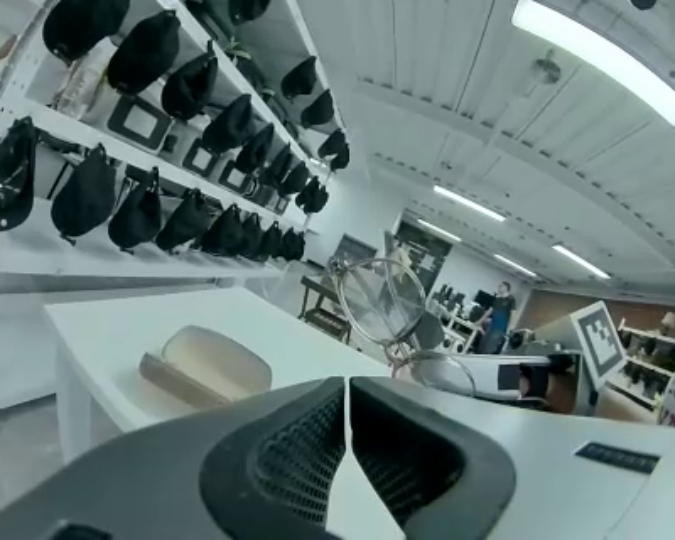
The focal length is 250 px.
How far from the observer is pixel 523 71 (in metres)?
1.37

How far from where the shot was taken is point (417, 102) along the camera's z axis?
238.1 centimetres

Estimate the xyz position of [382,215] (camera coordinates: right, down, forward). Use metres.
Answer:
(0.783, -0.960, 4.355)

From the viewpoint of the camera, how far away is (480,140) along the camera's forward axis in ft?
7.41

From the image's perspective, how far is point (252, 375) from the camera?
36.1 centimetres

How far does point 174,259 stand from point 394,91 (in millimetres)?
2757

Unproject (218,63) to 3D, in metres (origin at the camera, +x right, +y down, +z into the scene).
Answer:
(-0.399, -0.677, 0.650)

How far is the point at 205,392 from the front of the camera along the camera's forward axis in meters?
0.26

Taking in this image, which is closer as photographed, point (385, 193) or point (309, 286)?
point (309, 286)

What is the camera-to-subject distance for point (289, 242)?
1.80 metres

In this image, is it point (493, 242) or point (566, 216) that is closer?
point (566, 216)

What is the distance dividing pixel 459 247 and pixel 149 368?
471.1 centimetres

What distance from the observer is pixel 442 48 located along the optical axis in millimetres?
1575

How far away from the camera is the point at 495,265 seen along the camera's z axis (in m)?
4.12

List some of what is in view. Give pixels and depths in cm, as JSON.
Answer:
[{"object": "case", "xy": [208, 367], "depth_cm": 35.3}]

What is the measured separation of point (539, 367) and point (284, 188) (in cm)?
150.9

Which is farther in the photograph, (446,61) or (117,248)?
(446,61)

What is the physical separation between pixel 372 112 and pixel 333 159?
5.770ft
